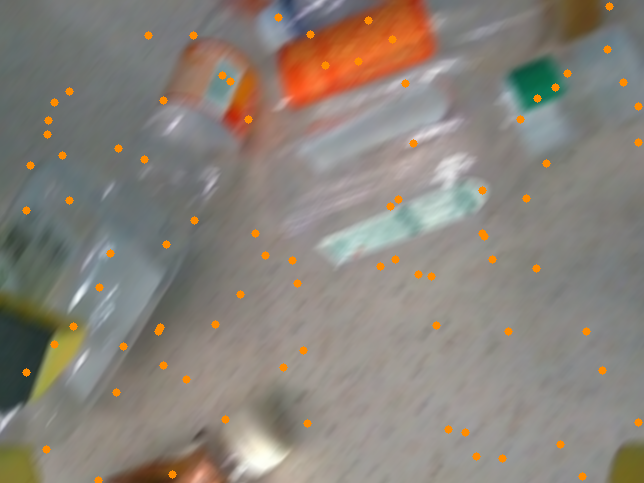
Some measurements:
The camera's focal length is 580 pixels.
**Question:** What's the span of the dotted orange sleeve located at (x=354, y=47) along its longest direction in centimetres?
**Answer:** approximately 7.4 cm

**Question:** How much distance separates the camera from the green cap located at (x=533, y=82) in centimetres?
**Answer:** approximately 23.6 cm

